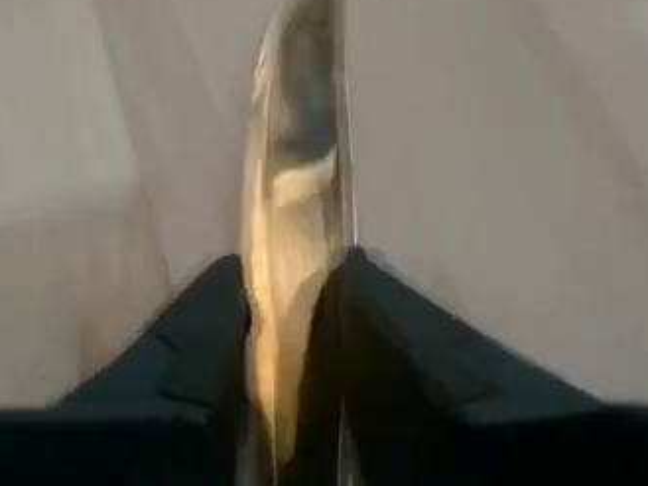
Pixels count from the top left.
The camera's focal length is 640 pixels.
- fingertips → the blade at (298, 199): 1.3 cm.
